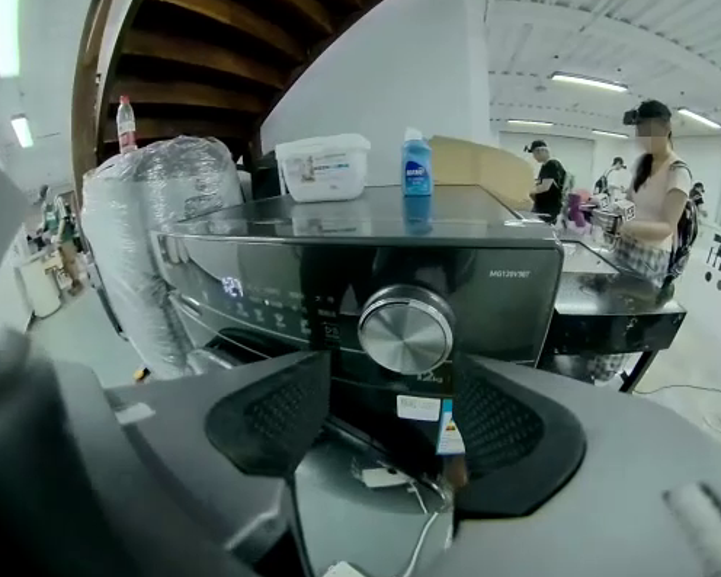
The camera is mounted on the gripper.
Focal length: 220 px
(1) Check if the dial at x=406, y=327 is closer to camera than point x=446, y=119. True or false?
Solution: true
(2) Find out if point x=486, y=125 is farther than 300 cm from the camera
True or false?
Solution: false
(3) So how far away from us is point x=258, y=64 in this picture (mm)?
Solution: 978 mm from the camera.
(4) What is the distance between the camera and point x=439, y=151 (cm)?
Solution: Around 78.8 cm.
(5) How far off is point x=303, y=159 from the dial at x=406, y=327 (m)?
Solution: Around 0.335 m.
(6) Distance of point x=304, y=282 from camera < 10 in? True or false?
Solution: true
